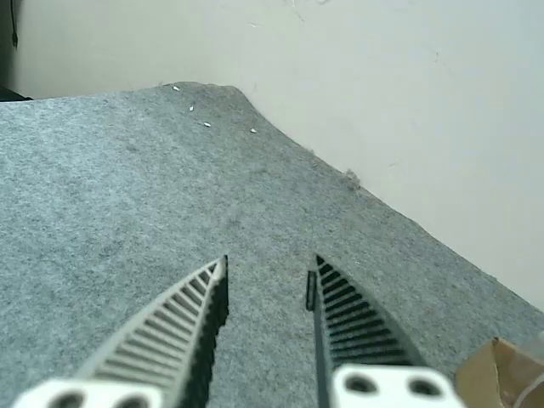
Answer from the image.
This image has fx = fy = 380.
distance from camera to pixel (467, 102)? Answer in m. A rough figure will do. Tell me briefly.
Pixel (467, 102) has a depth from the camera of 0.42 meters.
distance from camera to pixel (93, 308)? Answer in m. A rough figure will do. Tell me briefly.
Pixel (93, 308) has a depth from the camera of 0.23 meters.
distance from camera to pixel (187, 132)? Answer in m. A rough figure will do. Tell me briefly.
Pixel (187, 132) has a depth from the camera of 0.40 meters.
